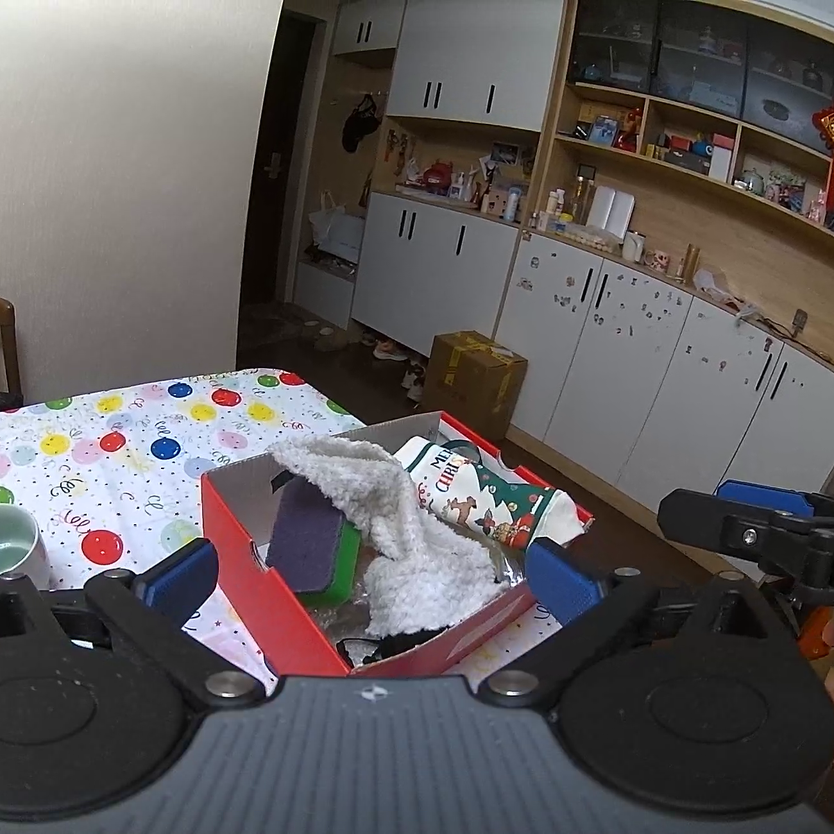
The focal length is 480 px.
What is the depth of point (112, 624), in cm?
7.3
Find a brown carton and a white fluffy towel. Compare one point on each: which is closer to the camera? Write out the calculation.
Brown carton: pixel (474, 379), depth ≈ 200.3 cm
White fluffy towel: pixel (410, 533), depth ≈ 33.0 cm
Comparison: 33.0 < 200.3
Closer: white fluffy towel
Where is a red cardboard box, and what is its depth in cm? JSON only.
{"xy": [275, 597], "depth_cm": 30.0}
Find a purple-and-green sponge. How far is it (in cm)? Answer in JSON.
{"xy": [314, 543], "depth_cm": 34.4}
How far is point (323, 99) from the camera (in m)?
2.647
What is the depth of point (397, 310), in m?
2.610
